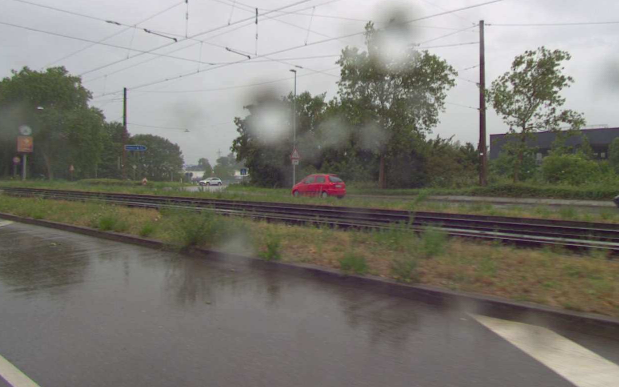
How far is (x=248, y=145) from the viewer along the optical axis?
6027 centimetres

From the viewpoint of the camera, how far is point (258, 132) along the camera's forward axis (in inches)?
2382

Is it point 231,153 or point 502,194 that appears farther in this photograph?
point 231,153

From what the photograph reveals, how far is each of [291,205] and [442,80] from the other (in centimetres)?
2344

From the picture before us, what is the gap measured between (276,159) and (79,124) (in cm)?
4151

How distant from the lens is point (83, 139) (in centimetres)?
8217

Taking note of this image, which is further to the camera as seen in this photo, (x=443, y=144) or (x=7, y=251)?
(x=443, y=144)

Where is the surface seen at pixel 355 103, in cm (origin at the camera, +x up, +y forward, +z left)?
(738, 4150, -396)

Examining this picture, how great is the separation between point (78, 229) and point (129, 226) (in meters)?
1.78

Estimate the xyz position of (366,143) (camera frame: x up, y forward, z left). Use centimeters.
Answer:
(394, 3960, -464)

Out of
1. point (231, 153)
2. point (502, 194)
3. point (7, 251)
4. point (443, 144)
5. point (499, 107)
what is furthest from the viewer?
point (231, 153)

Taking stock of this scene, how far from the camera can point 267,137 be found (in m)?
62.2

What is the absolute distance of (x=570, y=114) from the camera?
93.5ft

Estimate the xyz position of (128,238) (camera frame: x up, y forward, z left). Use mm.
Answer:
(-869, 10672, 3657)

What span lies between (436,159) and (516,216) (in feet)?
84.8

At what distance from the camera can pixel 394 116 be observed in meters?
36.1

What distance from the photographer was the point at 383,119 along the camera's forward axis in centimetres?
3660

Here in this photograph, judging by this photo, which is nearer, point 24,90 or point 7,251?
point 7,251

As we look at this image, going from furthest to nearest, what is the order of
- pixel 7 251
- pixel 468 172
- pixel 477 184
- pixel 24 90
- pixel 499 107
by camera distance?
pixel 24 90
pixel 468 172
pixel 477 184
pixel 499 107
pixel 7 251

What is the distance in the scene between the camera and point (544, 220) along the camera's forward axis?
13.0m

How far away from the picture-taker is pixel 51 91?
8242cm

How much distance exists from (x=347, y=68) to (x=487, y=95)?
1225 centimetres

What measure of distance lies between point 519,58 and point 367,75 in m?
11.1
